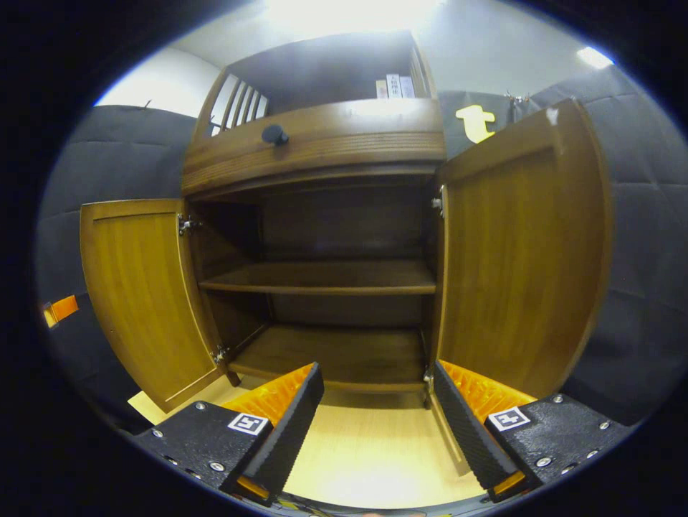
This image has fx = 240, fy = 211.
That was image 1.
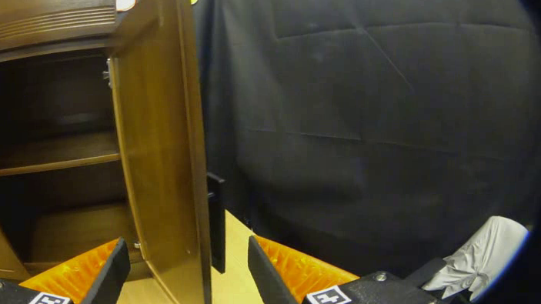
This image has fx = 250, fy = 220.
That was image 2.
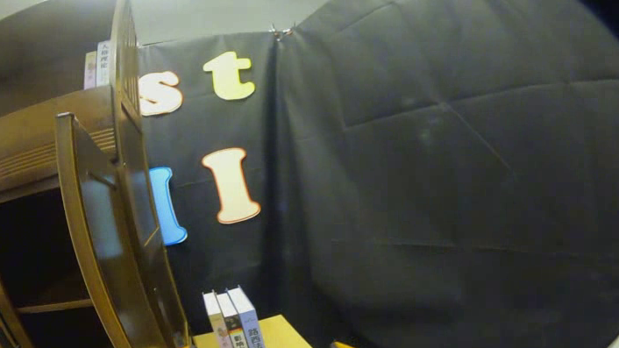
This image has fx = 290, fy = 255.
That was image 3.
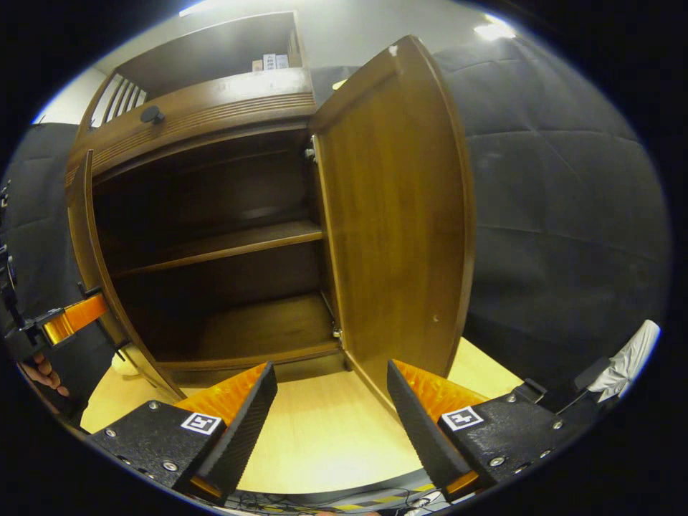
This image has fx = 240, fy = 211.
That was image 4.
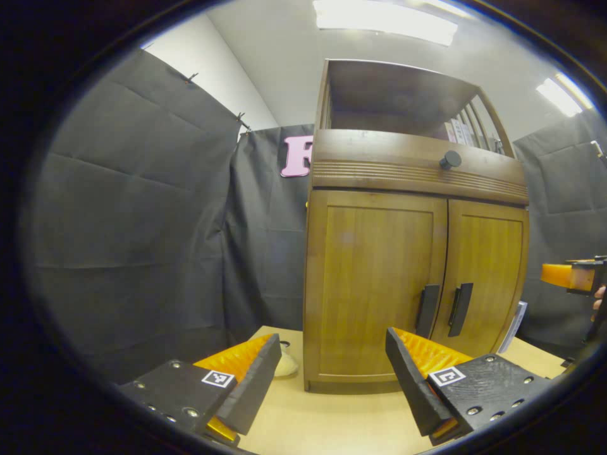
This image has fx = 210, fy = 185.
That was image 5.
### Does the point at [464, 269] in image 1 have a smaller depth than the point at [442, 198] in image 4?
No.

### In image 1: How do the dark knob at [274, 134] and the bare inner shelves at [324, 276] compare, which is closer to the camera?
dark knob

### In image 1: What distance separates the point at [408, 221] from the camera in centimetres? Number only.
61.6

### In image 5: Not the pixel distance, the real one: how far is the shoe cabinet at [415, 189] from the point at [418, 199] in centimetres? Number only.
2.0

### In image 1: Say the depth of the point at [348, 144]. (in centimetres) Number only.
33.4

